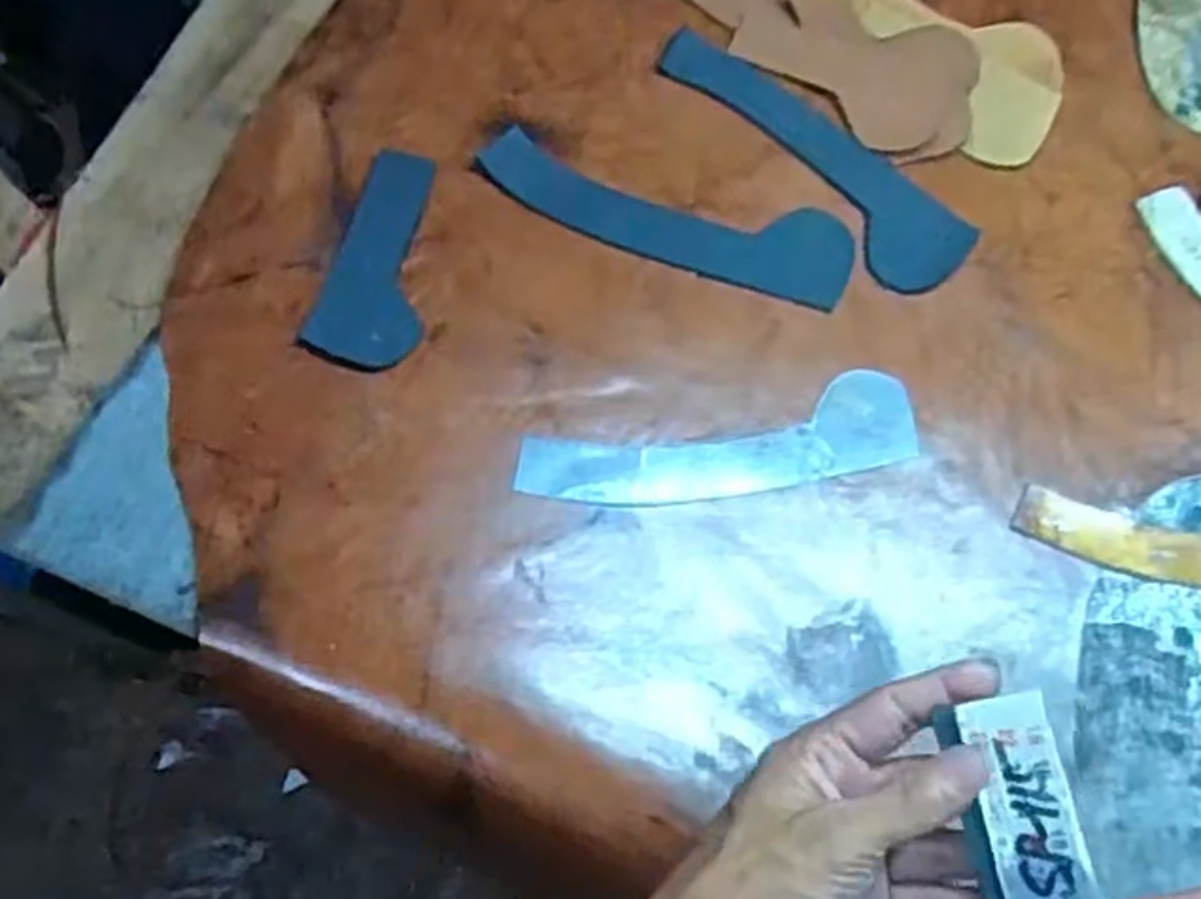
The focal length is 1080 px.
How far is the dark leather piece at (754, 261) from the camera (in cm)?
58.5
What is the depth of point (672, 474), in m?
0.536
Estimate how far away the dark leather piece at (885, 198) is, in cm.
60.0
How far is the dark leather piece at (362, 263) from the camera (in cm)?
56.4
